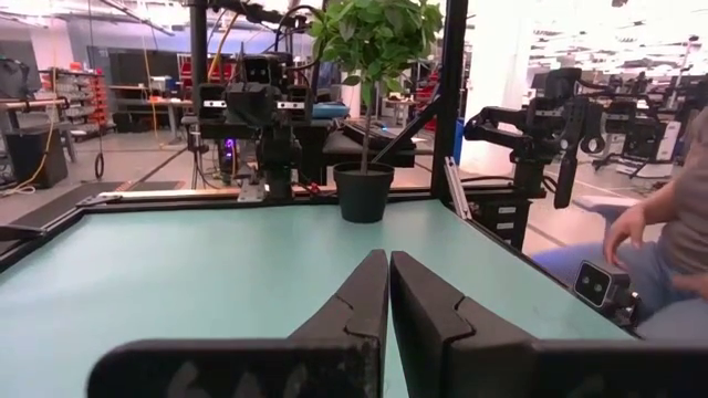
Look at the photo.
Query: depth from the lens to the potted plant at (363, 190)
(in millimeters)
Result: It's about 619 mm away.
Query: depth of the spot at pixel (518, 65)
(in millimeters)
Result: It's about 3525 mm away.
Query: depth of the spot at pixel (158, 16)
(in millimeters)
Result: It's about 4092 mm away.
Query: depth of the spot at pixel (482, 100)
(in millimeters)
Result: It's about 3613 mm away.
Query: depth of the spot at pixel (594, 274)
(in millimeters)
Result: It's about 447 mm away.
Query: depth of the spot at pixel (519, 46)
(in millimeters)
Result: It's about 3477 mm away.
